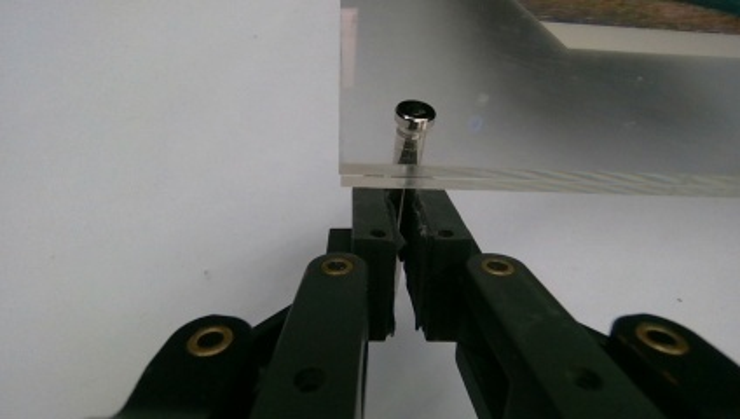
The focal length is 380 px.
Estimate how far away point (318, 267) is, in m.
0.07
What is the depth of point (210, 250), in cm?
12.9
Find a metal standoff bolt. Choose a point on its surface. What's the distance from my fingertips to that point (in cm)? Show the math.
Where the fingertips would meet: pixel (386, 193), depth ~ 10.8 cm
Metal standoff bolt: pixel (414, 112), depth ~ 9.3 cm
Forward = object depth - fingertip depth = 9.3 - 10.8 = -1.5 cm
Right of the fingertips ~ 0.6 cm
Down from the fingertips ~ -1.9 cm
Total distance = sqrt(forward**2 + right**2 + down**2) = sqrt((-1.5)**2 + 0.6**2 + (-1.9)**2) = 2.5 cm
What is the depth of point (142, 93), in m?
0.17
